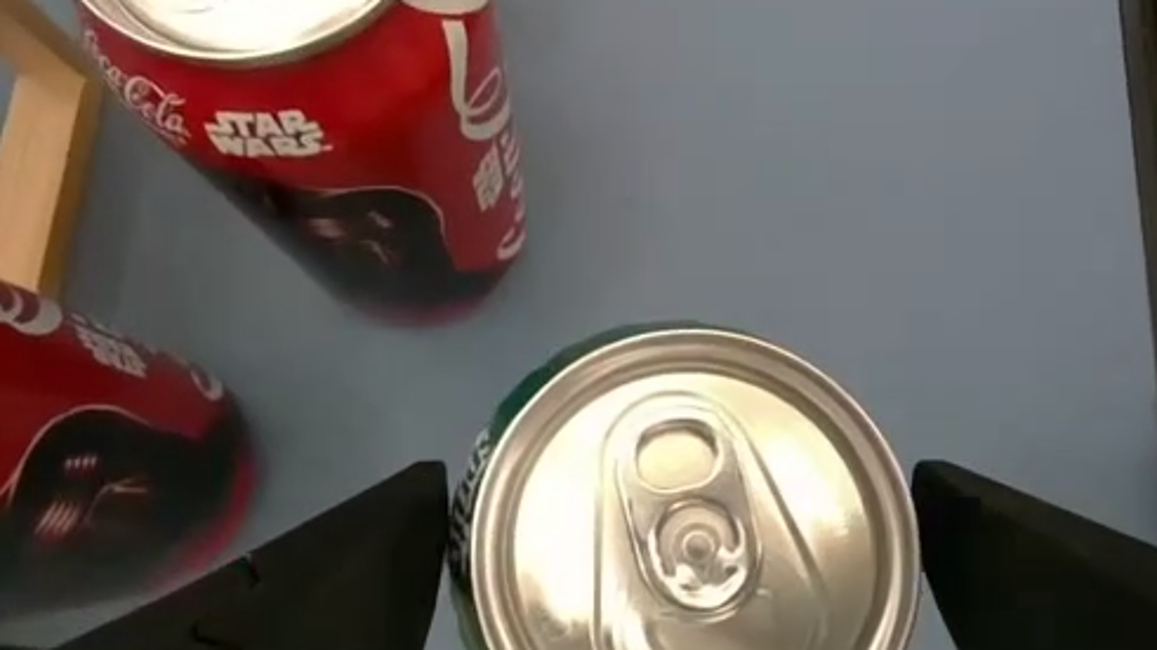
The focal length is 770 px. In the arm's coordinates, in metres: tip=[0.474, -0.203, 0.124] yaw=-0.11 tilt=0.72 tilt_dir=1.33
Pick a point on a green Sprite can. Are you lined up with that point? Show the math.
Green Sprite can: pixel (679, 549)
Spot straight below the gripper: (680, 497)
Offset right in the picture ≈ -0.004 m
Offset up in the picture ≈ -0.010 m
Picture right, in the arm's axes = (cos(yaw), sin(yaw)) = (cos(-0.11), sin(-0.11)) = (0.994, -0.110)
Picture up, in the arm's axes = (-sin(yaw), cos(yaw)) = (0.110, 0.994)
Move = offset right × picture right + offset up × picture up = -0.004 × (0.994, -0.110) + (-0.010) × (0.110, 0.994) = (-0.005, -0.010) m
New position = tip + move = (0.474, -0.203) + (-0.005, -0.010) = (0.469, -0.213) m
Length of the move = √((-0.005)² + (-0.010)²) = 0.011 m
Lined up (within 0.02 m)? 0.011 < 0.02, so yes
